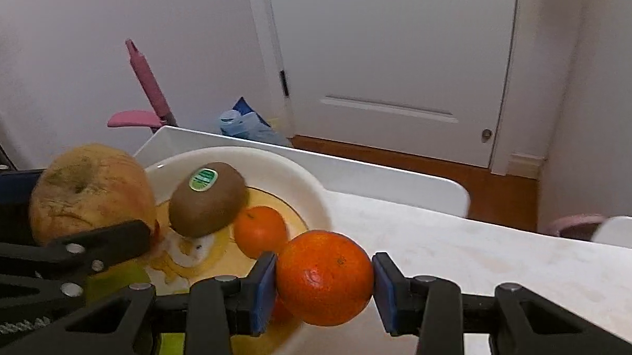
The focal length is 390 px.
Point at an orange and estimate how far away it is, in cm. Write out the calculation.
Location: (323, 273)
Endpoints: (324, 231), (324, 325)
Span in the image = 325 - 231 = 94 px
Physical span ~ 3.1 cm
Distance from the camera = focal length * physical span / span in the image = 390 * 3.1 / 94 = 12.9 cm
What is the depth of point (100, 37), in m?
0.721
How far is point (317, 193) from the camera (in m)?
0.272
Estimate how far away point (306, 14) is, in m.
1.187
